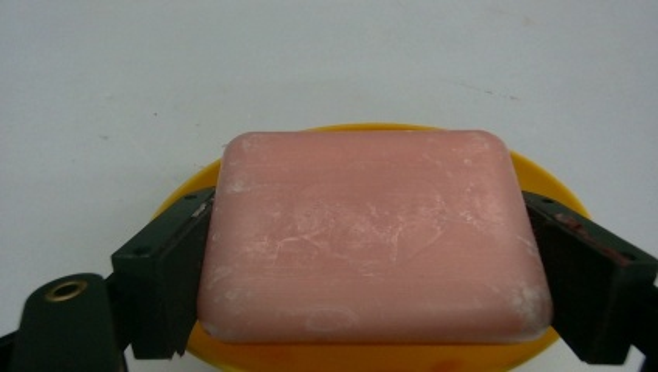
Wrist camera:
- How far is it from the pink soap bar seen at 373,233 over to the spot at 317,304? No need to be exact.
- 2 cm
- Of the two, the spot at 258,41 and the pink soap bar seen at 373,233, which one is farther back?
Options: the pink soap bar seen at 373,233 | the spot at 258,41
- the spot at 258,41
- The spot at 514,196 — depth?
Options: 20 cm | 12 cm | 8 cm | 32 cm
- 8 cm
